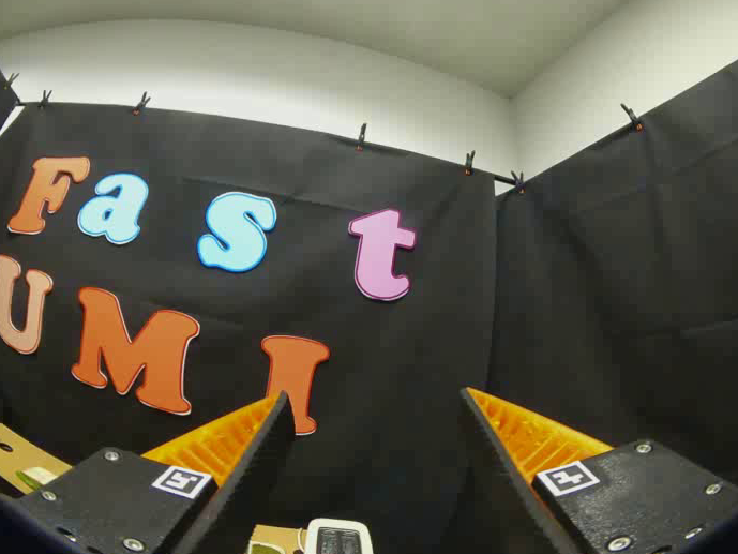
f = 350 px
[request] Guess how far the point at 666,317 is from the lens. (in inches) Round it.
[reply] Approximately 22 inches.
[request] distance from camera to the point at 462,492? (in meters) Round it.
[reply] Approximately 0.75 meters.
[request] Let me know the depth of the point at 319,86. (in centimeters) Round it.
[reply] Approximately 210 centimeters.
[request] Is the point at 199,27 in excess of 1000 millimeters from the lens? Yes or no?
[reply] Yes.
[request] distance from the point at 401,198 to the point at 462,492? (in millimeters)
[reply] Approximately 911 millimeters.
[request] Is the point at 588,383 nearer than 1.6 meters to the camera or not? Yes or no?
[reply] Yes.
